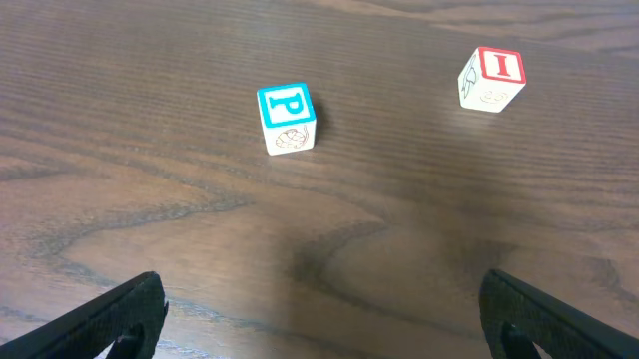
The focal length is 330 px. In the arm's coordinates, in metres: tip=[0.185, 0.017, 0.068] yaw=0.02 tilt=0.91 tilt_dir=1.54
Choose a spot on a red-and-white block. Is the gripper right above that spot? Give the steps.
Red-and-white block: at (491, 80)
Where the gripper would land: (307, 318)
Gap right in the picture ≈ 0.115 m
Gap up in the picture ≈ 0.139 m
Picture right, in the arm's axes = (cos(yaw), sin(yaw)) = (cos(0.02), sin(0.02)) = (1.000, 0.020)
Picture up, in the arm's axes = (-sin(yaw), cos(yaw)) = (-0.020, 1.000)
Move = gap right × picture right + gap up × picture up = 0.115 × (1.000, 0.020) + 0.139 × (-0.020, 1.000) = (0.112, 0.141) m
New position = tip + move = (0.185, 0.017) + (0.112, 0.141) = (0.297, 0.158) m
Length of the move = √(0.112² + 0.141²) = 0.180 m
Lined up (within 0.02 m)? 0.180 ≥ 0.02, so no
